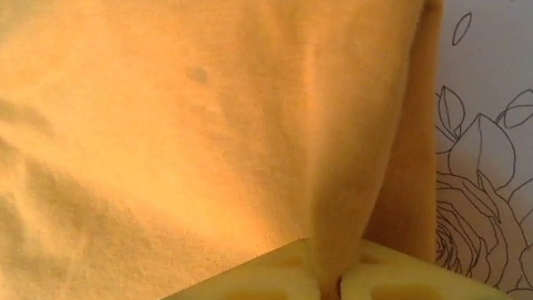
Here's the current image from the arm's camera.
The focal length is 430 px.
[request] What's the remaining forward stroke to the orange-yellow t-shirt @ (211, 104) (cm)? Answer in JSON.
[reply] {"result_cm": 3.1}
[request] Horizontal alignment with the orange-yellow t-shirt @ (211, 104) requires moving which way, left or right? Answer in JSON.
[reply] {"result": "left"}
